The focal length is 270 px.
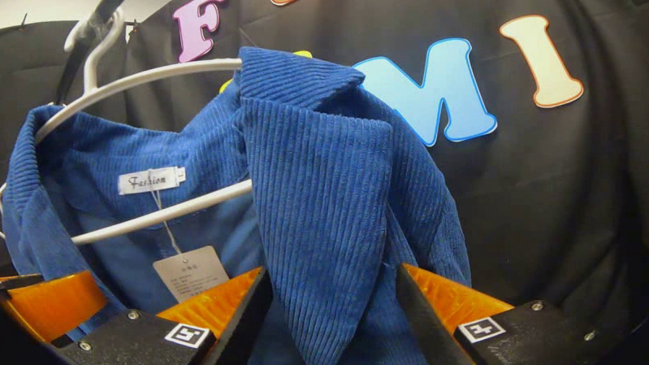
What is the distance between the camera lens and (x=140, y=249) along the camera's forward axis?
14.2 centimetres

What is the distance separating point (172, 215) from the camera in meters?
0.139

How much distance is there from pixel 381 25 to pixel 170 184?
2.205 ft

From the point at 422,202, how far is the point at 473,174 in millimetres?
513

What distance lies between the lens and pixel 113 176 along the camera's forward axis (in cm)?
13.8

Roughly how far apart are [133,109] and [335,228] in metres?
1.136

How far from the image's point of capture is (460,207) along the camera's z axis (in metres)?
0.590

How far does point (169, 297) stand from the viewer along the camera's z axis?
14.7 centimetres

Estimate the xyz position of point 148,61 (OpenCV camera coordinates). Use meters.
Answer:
(-0.767, -0.553, 0.806)

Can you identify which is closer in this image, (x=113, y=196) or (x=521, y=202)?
(x=113, y=196)

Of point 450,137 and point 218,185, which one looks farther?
point 450,137

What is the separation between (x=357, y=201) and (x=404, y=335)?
0.116 metres

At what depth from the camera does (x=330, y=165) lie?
4.60 inches

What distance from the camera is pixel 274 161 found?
116 millimetres

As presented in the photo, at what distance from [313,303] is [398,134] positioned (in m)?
0.116

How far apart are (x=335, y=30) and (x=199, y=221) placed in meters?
0.674

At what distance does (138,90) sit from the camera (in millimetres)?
813

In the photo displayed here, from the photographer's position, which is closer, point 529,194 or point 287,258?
point 287,258

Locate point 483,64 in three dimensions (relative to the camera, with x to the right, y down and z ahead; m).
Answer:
(0.404, -0.323, 0.501)

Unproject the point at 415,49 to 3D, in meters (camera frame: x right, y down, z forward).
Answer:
(0.232, -0.375, 0.551)

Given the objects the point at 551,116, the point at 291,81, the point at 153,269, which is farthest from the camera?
the point at 551,116

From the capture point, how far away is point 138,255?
14.2cm

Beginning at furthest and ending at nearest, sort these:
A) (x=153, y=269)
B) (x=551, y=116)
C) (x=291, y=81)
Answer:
(x=551, y=116) > (x=153, y=269) > (x=291, y=81)
